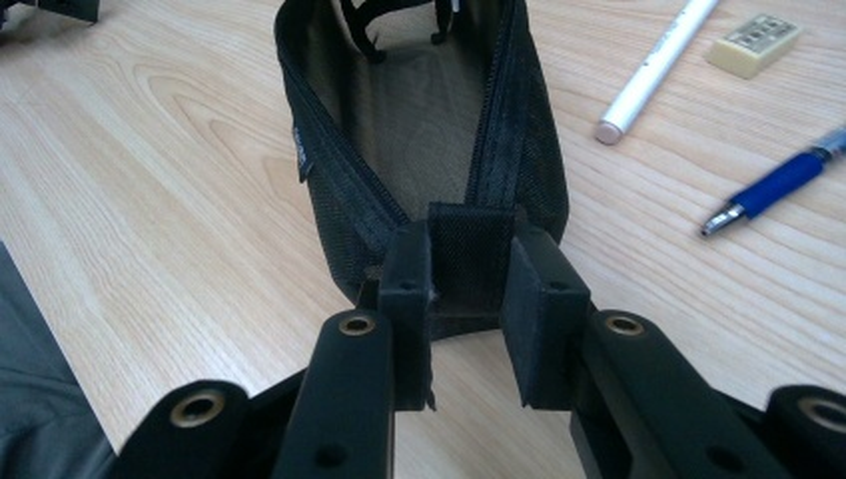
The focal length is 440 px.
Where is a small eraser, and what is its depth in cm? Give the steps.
Pixel: (745, 52)
Edges: (741, 26), (769, 65)
Size in the image = sqrt((769 - 741)**2 + (65 - 26)**2) = 48 px
True size ~ 2.4 cm
Depth = focal length * true size / size in the image = 440 * 2.4 / 48 = 22.0 cm
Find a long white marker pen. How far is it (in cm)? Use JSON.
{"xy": [629, 102], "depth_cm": 19.9}
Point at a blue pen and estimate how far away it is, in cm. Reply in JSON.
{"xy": [803, 166], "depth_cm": 16.5}
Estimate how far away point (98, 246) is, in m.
0.222
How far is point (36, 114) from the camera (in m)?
0.307
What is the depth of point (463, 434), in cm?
14.2
